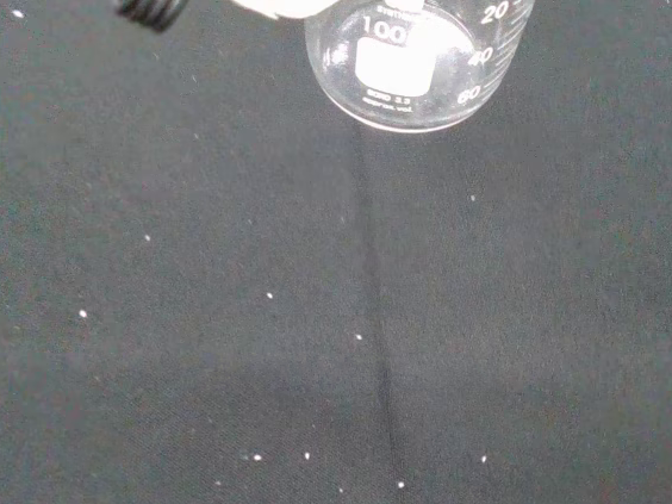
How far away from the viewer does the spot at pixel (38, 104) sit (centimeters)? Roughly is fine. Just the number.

27

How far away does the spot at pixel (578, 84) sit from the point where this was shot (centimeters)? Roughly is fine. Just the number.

31

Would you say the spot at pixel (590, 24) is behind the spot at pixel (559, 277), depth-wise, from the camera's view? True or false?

True

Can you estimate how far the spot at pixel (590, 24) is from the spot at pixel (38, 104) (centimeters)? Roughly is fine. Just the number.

24

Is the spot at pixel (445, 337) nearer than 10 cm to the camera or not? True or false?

False

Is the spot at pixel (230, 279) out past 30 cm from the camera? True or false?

False

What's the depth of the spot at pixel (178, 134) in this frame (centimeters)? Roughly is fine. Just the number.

27

